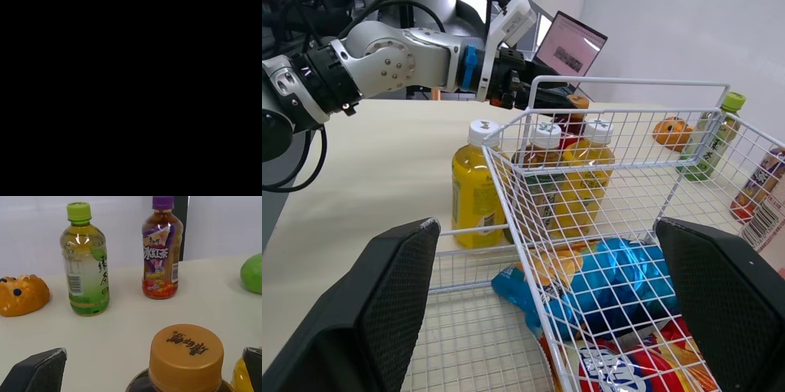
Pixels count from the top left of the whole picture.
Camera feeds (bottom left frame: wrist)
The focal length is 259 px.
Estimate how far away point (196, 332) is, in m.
0.109
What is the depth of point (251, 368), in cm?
9.8
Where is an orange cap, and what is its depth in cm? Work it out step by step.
Location: (186, 353)
Edge pixels: (149, 358), (221, 365)
Span in the image = sqrt((221 - 149)^2 + (365 - 358)^2) = 72 px
Actual span ≈ 2.8 cm
Depth = focal length * actual span / span in the image = 259 * 2.8 / 72 = 10.1 cm
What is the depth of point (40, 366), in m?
0.076
